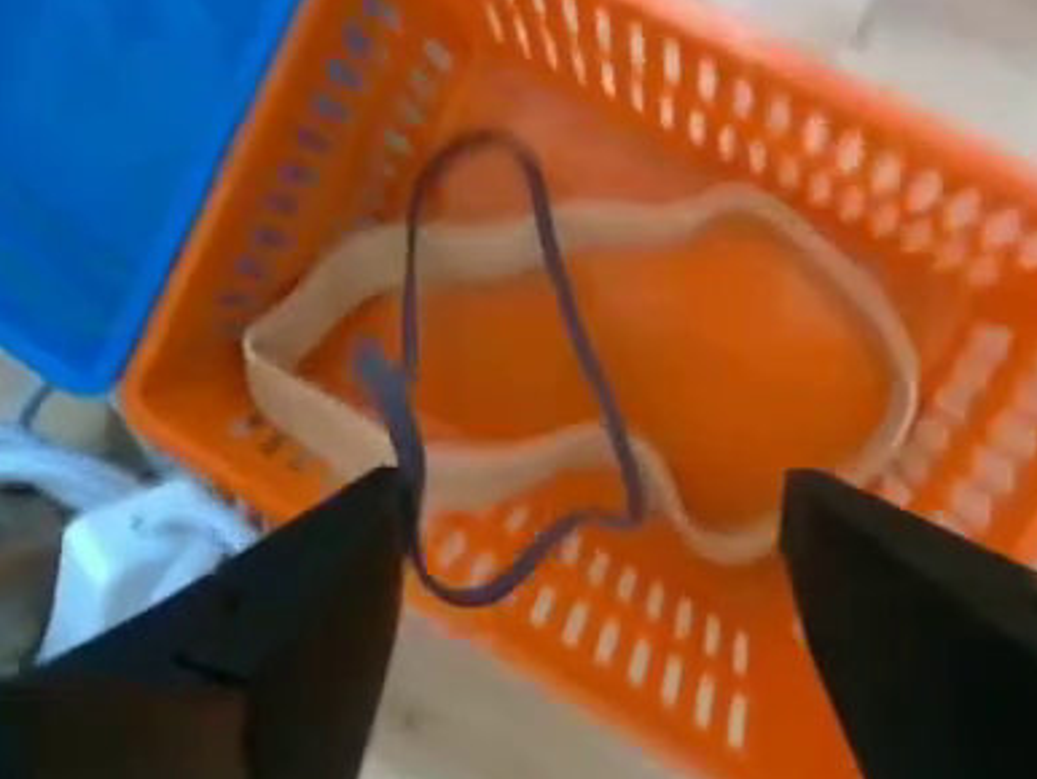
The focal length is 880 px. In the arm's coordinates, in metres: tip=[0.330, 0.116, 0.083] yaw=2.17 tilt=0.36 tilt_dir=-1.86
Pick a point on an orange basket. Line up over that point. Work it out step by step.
Orange basket: at (944, 380)
Spot straight below the gripper: (660, 403)
Gap right in the image ≈ 0.059 m
Gap up in the image ≈ 0.007 m
Image right, in the arm's axes = (cos(yaw), sin(yaw)) = (cos(2.17), sin(2.17)) = (-0.564, 0.826)
Image up, in the arm's axes = (-sin(yaw), cos(yaw)) = (-0.826, -0.564)
Move = gap right · image right + gap up · image up = 0.059 · (-0.564, 0.826) + 0.007 · (-0.826, -0.564) = (-0.039, 0.045) m
Goal = tip + move = (0.330, 0.116) + (-0.039, 0.045) = (0.291, 0.161) m
Distance to move = √((-0.039)² + 0.045²) = 0.060 m
Already lined up (within 0.02 m)? 0.060 ≥ 0.02, so no
